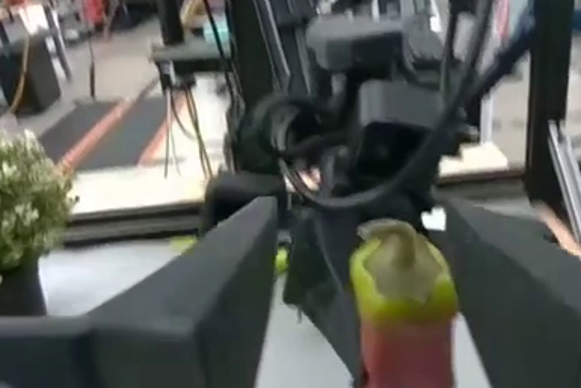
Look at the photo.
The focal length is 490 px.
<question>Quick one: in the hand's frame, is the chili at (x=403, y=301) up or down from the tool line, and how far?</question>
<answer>Down: 50mm.</answer>
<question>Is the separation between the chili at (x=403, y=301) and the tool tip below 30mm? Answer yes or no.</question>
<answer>No.</answer>
